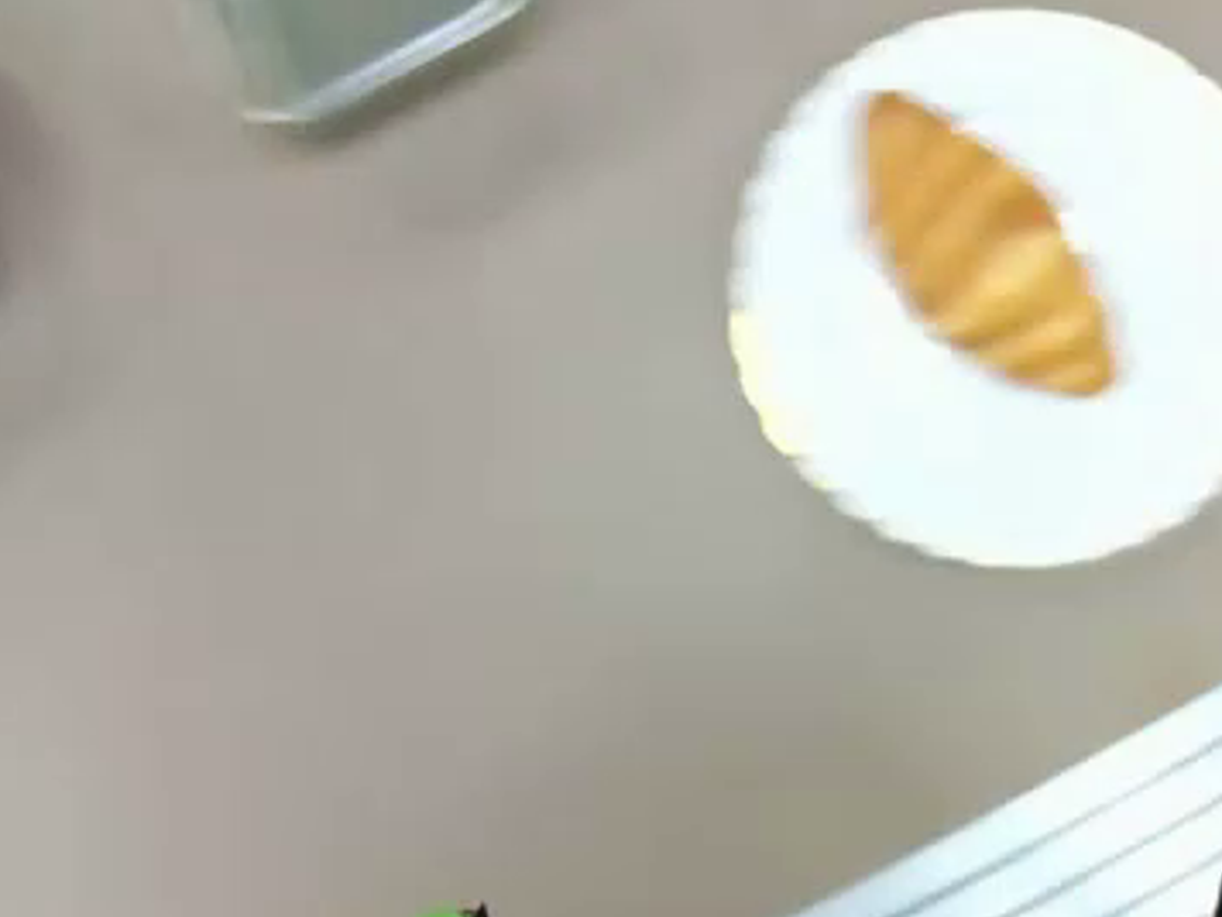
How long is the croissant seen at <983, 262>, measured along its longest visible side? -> 129 millimetres
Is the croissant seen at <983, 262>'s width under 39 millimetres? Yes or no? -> no
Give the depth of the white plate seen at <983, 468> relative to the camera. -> 483 millimetres
